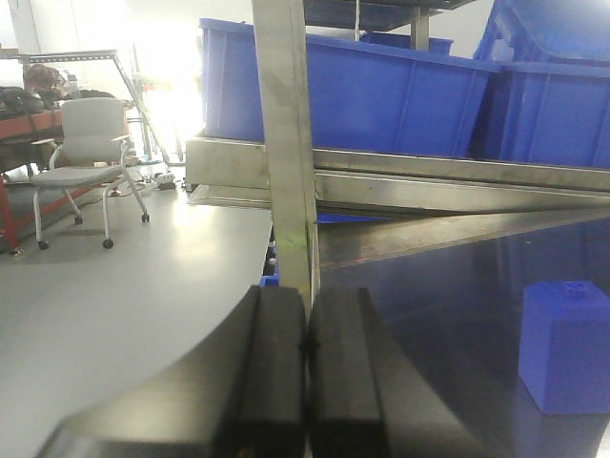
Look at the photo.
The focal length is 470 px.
How much further from the camera does the surface at column 86, row 113 appear to be than the surface at column 538, row 365? [metres]
2.542 metres.
How much further from the camera does the surface at column 16, row 297 appear to be than the surface at column 294, row 197? [metres]
1.473 metres.
How much further from the camera does the white chair seen at column 91, row 143 appear to be than the surface at column 358, row 436? [metres]
2.761 metres.
Camera-to-surface at column 350, row 365 range? [metres]
0.083 metres.
